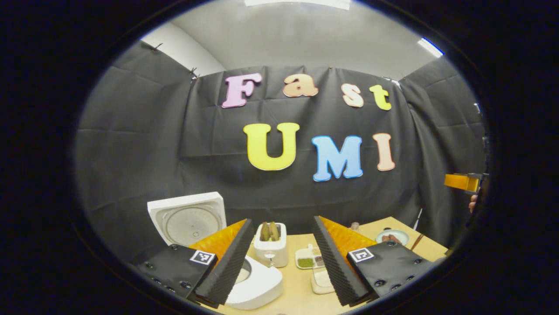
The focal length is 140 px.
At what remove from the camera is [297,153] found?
0.868m

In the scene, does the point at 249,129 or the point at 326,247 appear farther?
the point at 249,129

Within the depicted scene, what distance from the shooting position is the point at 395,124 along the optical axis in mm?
837

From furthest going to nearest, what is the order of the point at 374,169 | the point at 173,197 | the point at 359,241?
the point at 374,169 → the point at 173,197 → the point at 359,241

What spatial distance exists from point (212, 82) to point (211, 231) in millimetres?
1163

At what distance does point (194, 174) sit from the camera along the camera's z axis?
2.792 ft

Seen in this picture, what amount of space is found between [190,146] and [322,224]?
3.391 feet

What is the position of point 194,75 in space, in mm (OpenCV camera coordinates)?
(-807, -894, 893)

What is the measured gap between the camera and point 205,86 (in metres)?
0.878

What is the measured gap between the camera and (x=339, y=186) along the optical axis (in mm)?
857

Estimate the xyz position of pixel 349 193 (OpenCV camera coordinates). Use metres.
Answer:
(0.477, 0.263, 0.852)

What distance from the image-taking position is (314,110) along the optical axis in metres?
0.869

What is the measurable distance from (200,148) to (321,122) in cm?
85.6

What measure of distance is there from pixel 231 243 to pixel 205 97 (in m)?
1.150

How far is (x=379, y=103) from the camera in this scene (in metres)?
0.860

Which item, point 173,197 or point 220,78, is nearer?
point 173,197

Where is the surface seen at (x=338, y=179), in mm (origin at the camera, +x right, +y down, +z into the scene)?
(383, 151, 858)

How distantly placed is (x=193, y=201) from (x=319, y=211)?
78.2 cm

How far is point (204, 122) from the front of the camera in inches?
34.24

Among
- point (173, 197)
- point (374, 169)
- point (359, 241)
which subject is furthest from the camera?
point (374, 169)

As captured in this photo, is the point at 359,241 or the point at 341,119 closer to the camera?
the point at 359,241

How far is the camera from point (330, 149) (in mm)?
864

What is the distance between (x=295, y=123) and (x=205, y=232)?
825mm
